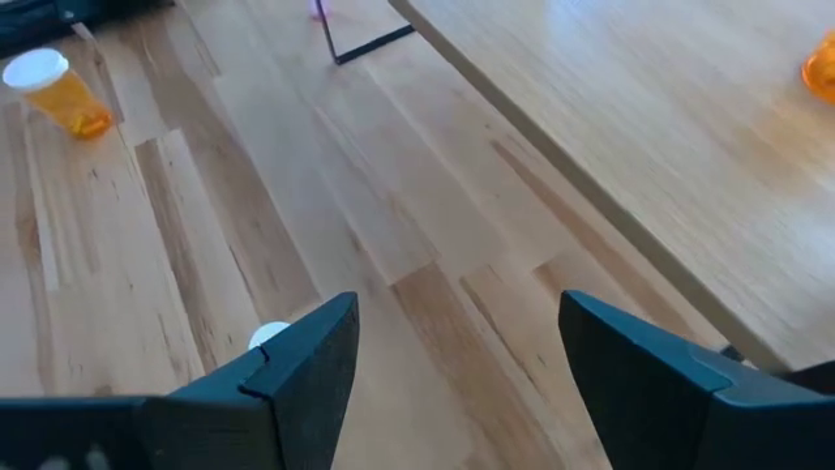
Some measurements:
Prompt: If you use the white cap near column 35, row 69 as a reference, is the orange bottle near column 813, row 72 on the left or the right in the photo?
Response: Right.

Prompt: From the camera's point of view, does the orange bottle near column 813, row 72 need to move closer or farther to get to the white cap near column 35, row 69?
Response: Farther.

